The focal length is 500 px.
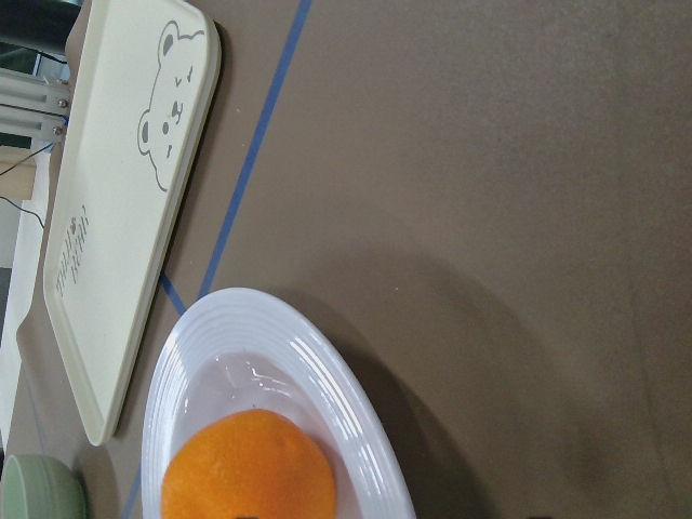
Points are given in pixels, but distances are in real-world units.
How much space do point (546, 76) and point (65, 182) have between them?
53.3cm

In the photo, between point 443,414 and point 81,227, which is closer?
point 443,414

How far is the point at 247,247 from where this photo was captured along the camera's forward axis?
29.2 cm

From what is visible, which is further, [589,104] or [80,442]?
[80,442]

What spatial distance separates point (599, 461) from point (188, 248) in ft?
0.91

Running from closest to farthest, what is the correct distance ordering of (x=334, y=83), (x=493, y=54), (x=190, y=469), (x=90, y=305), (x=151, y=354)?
(x=493, y=54)
(x=190, y=469)
(x=334, y=83)
(x=151, y=354)
(x=90, y=305)

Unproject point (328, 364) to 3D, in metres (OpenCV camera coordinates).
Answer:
(-0.007, 0.040, 0.185)

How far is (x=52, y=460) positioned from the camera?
1.582ft

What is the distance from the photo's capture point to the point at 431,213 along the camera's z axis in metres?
0.19

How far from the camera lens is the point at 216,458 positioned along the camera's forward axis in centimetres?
19.7

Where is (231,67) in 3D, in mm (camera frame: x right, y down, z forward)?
(-70, -117, 306)

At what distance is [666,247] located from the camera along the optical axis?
135 mm

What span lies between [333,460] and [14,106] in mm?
563

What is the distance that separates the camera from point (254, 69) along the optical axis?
28.8 cm

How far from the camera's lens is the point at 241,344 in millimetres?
236

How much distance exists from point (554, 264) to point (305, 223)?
0.13 meters

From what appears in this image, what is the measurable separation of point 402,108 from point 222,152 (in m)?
0.15

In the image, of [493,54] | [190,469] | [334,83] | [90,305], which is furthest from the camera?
[90,305]

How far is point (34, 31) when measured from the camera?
0.61 metres

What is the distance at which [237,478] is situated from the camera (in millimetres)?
192

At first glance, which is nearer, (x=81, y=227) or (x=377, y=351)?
(x=377, y=351)

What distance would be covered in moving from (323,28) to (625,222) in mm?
172

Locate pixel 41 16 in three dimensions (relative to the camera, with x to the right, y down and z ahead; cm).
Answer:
(-36.9, -29.2, 60.1)
